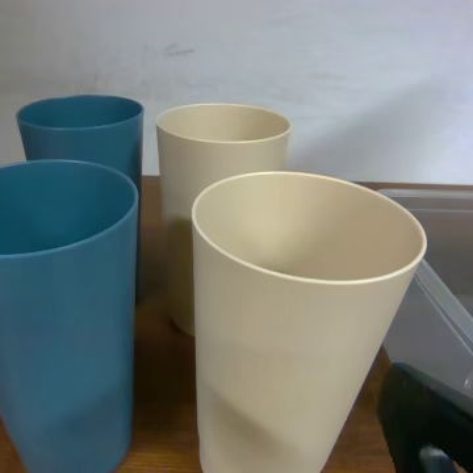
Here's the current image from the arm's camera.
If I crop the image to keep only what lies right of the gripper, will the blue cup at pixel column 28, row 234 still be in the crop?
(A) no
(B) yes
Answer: A
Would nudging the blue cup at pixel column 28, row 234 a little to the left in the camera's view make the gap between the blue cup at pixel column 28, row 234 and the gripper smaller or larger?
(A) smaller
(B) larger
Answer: B
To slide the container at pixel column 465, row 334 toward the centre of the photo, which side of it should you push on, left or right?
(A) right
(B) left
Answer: A
